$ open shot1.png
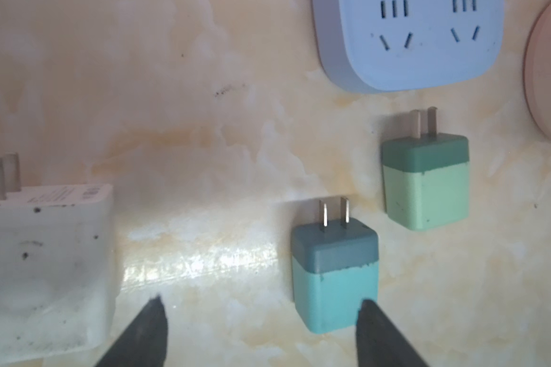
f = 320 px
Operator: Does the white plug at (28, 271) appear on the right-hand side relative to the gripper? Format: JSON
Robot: {"estimate": false}
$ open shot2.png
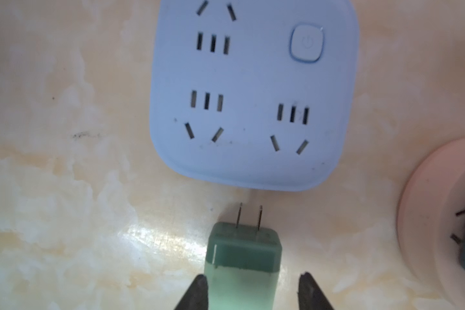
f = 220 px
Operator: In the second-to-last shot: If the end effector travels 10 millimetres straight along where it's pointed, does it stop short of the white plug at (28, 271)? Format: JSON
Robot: {"estimate": true}
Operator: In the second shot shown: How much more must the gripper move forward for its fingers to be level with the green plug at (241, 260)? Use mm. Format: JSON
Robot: {"estimate_mm": 20}
